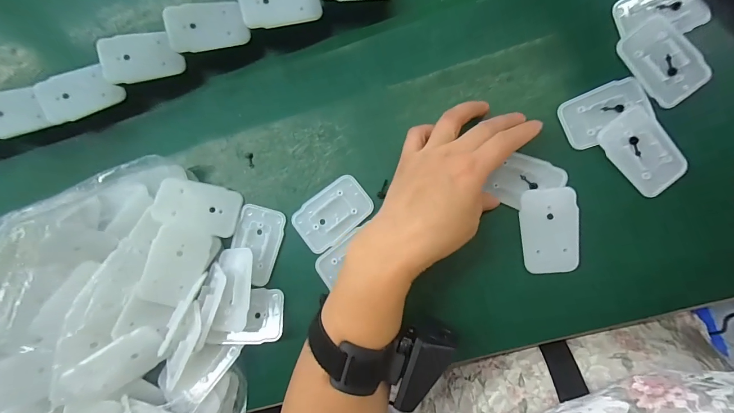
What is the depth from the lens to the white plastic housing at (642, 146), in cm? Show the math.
Edge pixels: (615, 117), (669, 186)
Actual span across the view: about 7.0 cm
Apparent span = sqrt((669 - 615)^2 + (186 - 117)^2) = 88 px
Focal length: about 330 px
Depth = focal length * actual span / apparent span = 330 * 7.0 / 88 = 26.2 cm
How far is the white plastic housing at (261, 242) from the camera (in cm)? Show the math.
Edge pixels: (276, 210), (252, 285)
Actual span across the view: about 7.1 cm
Apparent span = sqrt((276 - 252)^2 + (285 - 210)^2) = 79 px
Depth = focal length * actual span / apparent span = 330 * 7.1 / 79 = 29.7 cm
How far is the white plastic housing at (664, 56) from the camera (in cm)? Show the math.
Edge pixels: (639, 25), (692, 94)
Actual span across the view: about 6.9 cm
Apparent span = sqrt((692 - 639)^2 + (94 - 25)^2) = 87 px
Depth = focal length * actual span / apparent span = 330 * 6.9 / 87 = 26.2 cm
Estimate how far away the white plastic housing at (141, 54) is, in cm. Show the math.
Edge pixels: (102, 73), (184, 57)
Actual span across the view: about 7.4 cm
Apparent span = sqrt((184 - 102)^2 + (73 - 57)^2) = 84 px
Depth = focal length * actual span / apparent span = 330 * 7.4 / 84 = 29.1 cm
